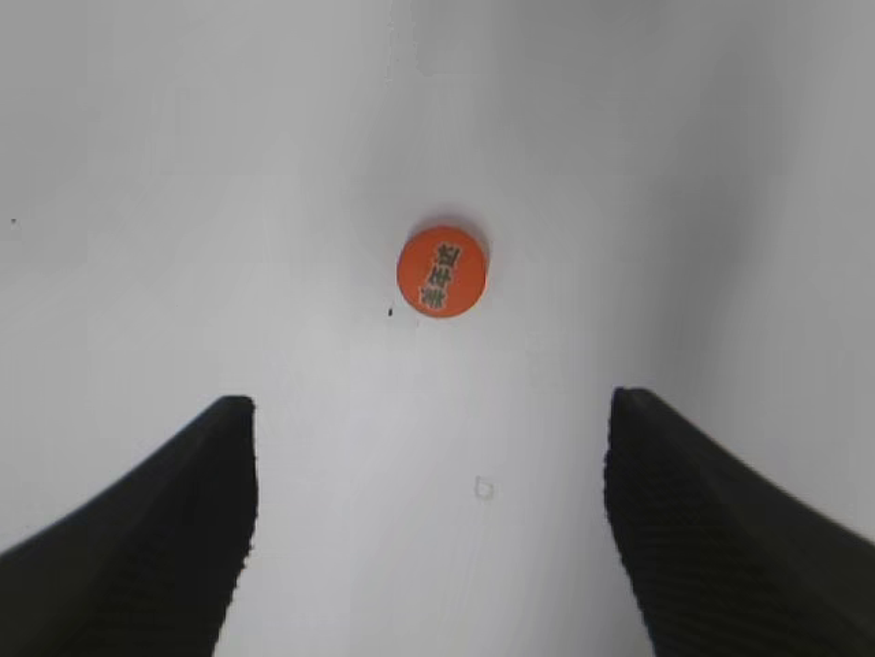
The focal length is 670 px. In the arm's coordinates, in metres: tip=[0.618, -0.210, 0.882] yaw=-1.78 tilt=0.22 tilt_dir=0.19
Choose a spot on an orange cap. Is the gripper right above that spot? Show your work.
Orange cap: at (442, 263)
Spot straight below the gripper: (453, 319)
Gap right in the image: about -0.004 m
Gap up in the image: about 0.018 m
Image right, in the arm's axes = (cos(yaw), sin(yaw)) = (cos(-1.78), sin(-1.78)) = (-0.208, -0.978)
Image up, in the arm's axes = (-sin(yaw), cos(yaw)) = (0.978, -0.208)
Move = gap right * image right + gap up * image up = -0.004 * (-0.208, -0.978) + 0.018 * (0.978, -0.208) = (0.018, 0.000) m
Target = tip + move = (0.618, -0.210) + (0.018, 0.000) = (0.636, -0.210) m
Distance to move = sqrt(0.018^2 + 0.000^2) = 0.018 m
Lined up (within 0.02 m)? 0.018 < 0.02, so yes
